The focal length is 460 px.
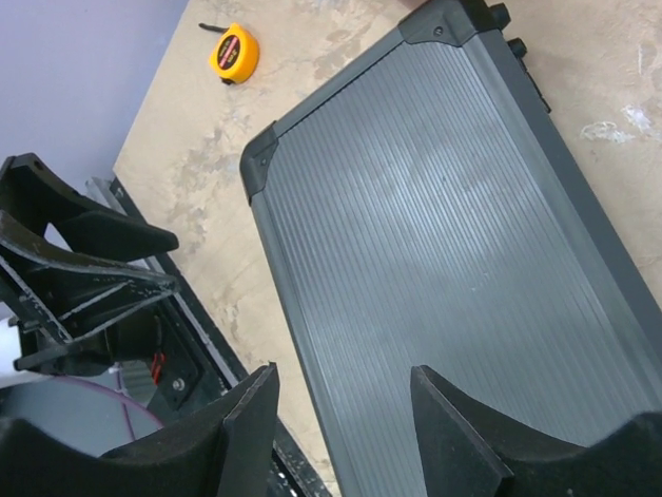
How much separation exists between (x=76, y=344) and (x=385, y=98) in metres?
0.39

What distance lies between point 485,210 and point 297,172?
0.14 meters

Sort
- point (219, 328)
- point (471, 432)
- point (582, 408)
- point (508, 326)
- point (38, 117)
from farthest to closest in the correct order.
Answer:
point (38, 117)
point (219, 328)
point (508, 326)
point (582, 408)
point (471, 432)

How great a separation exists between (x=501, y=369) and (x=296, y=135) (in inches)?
8.36

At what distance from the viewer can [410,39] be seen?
286mm

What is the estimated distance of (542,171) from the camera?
0.23 meters

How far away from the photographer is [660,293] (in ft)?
0.90

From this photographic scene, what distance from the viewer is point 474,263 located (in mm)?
250

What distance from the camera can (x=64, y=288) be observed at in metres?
0.32

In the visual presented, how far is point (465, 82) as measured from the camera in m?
0.26

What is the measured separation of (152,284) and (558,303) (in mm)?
266

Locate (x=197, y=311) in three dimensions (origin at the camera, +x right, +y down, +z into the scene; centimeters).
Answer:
(-15.9, 7.6, 55.3)

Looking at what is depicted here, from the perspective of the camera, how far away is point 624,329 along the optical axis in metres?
0.20

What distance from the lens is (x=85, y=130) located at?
26.12 inches

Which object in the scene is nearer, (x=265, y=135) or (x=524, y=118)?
(x=524, y=118)

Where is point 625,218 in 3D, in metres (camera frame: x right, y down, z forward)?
(0.193, -0.019, 0.289)

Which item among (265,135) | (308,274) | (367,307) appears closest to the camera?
(367,307)

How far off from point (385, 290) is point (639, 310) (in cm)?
13.5

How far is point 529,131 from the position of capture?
0.24m

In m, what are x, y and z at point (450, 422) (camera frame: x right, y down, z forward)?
(0.022, 0.032, 0.084)

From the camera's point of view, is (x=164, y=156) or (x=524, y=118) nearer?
(x=524, y=118)

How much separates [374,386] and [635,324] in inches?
5.79
